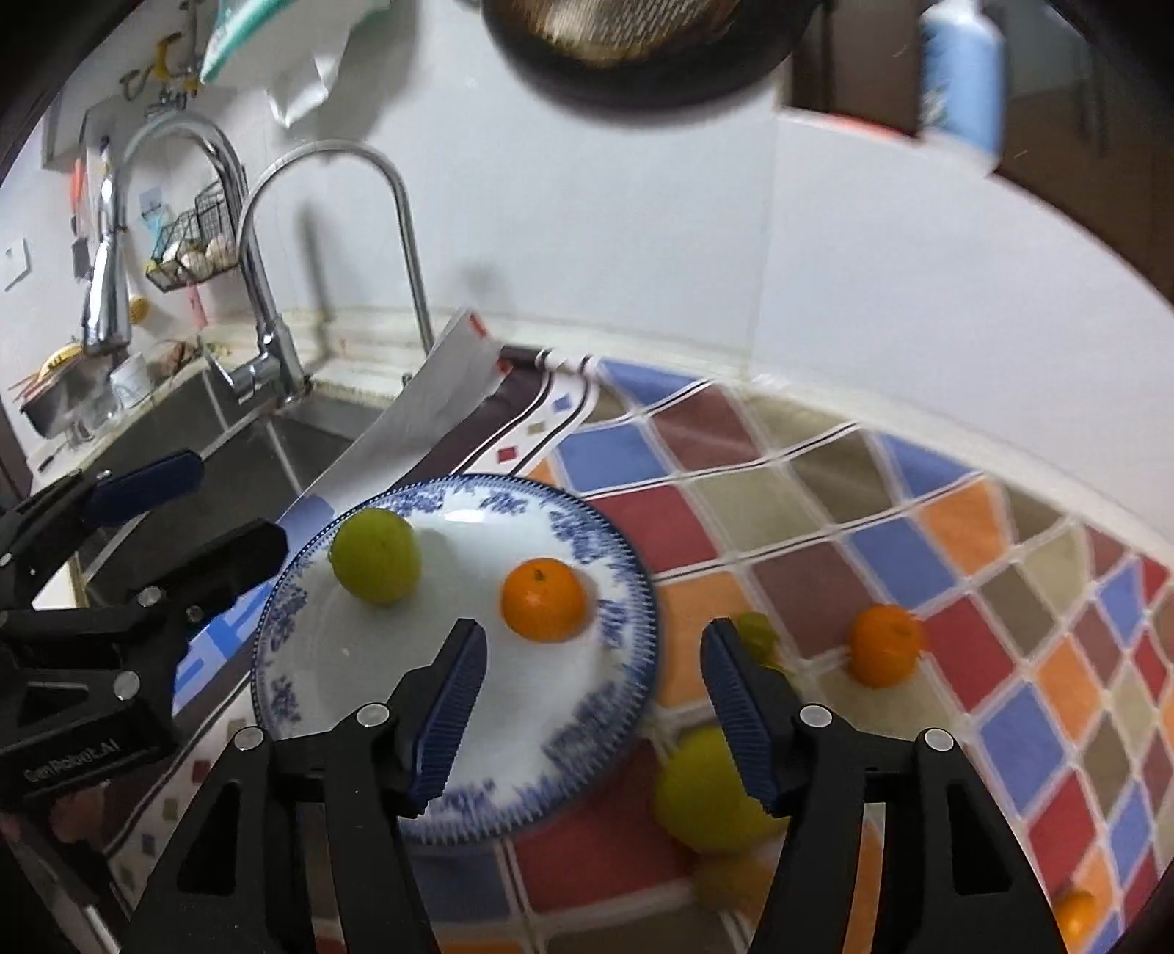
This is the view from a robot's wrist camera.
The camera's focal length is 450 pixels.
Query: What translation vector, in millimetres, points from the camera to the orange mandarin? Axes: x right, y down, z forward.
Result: (-22, 42, 197)
